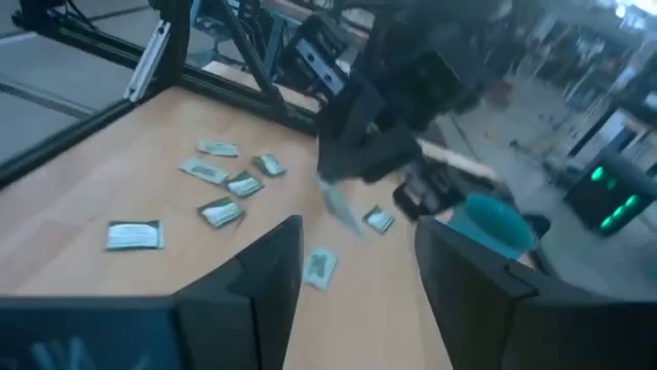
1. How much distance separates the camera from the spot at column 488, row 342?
6.8 centimetres from the camera.
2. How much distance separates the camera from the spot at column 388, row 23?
25.5 centimetres from the camera.
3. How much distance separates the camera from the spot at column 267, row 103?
65.7 centimetres from the camera.
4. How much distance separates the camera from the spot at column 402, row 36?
24.6 centimetres from the camera.
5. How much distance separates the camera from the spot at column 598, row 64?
352.3 centimetres from the camera.
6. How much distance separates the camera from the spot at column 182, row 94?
61.7 centimetres from the camera.
